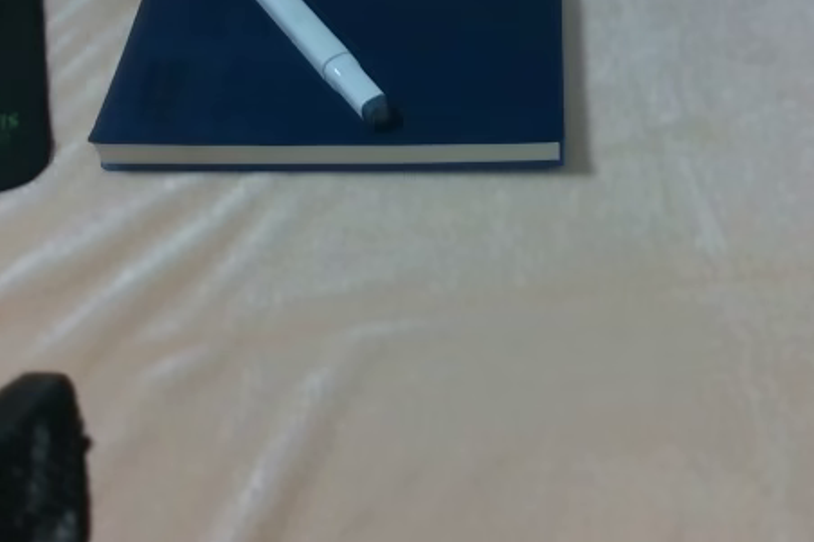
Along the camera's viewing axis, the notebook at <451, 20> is 53.4 cm out.
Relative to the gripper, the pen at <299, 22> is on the left.
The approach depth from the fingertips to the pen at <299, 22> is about 41.2 cm.
